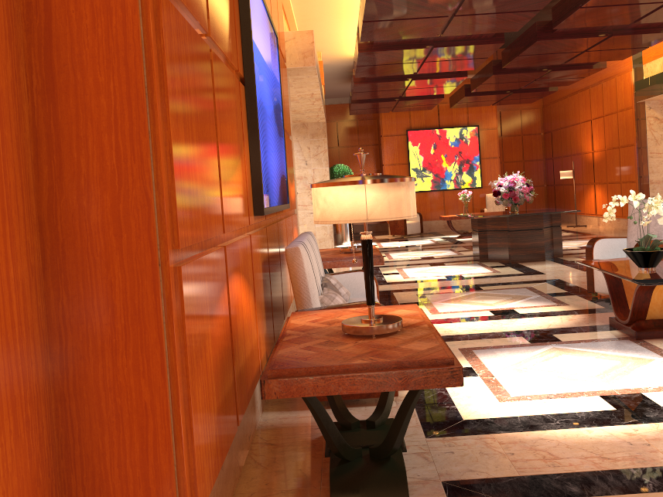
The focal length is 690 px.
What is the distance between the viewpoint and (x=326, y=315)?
11.5ft

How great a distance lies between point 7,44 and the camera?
1800 mm

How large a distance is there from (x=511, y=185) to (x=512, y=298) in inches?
151

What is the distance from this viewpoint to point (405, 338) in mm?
2842

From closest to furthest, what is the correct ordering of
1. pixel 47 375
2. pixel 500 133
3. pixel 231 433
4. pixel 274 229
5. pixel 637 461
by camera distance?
pixel 47 375 → pixel 231 433 → pixel 637 461 → pixel 274 229 → pixel 500 133

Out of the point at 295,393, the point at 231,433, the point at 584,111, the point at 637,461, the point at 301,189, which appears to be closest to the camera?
the point at 295,393

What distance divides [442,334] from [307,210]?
28.7 ft

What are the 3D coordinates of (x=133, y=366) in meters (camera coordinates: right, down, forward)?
(-0.56, 0.33, 1.96)

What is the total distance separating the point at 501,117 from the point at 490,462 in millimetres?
19048

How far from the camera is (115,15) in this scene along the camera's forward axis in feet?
6.18

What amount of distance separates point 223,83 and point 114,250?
1.29 meters

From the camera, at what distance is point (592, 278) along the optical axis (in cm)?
694

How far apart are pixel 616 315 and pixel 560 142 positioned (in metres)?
15.0

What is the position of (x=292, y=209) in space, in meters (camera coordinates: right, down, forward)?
(-0.39, -0.39, 6.96)

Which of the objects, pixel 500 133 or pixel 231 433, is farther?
pixel 500 133

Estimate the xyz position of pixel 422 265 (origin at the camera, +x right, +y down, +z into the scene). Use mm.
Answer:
(1456, 270, 10923)

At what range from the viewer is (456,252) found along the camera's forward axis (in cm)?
1273

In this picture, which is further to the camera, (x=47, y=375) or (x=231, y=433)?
(x=231, y=433)

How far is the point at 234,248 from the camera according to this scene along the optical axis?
3034 millimetres

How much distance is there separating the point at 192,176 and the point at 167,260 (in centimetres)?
38

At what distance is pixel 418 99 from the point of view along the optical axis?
1572 cm

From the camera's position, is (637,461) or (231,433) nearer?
(231,433)

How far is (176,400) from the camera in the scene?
200cm
